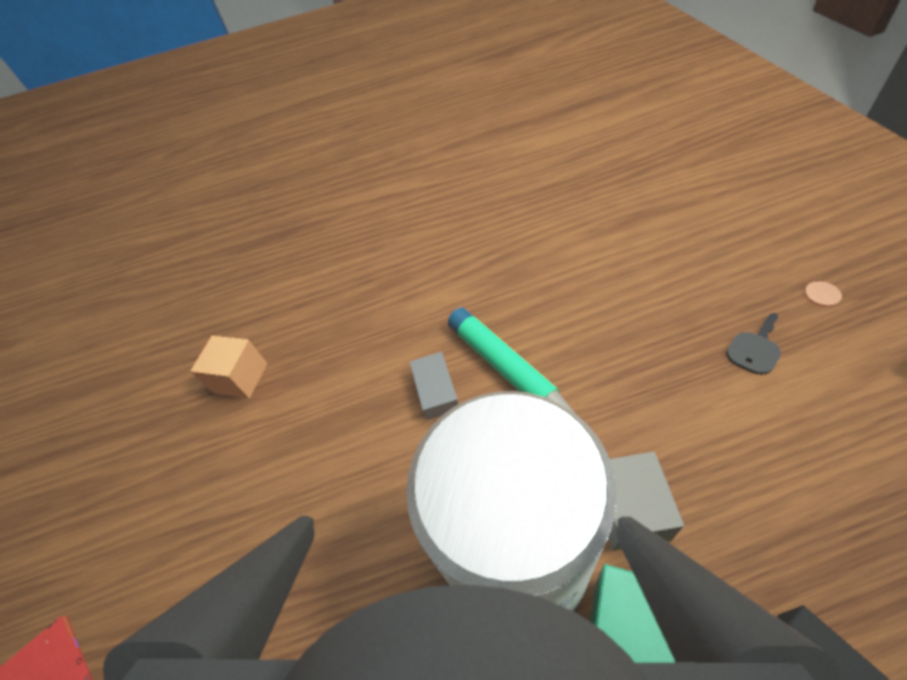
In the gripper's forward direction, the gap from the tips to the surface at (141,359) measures 9 in.
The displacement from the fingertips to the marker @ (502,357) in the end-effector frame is 1 in to the right, 1 in up and 7 in forward.
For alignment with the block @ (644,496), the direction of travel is right.
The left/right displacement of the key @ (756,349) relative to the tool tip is 7 in to the right.
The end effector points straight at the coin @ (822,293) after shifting 9 in to the right and 2 in up.
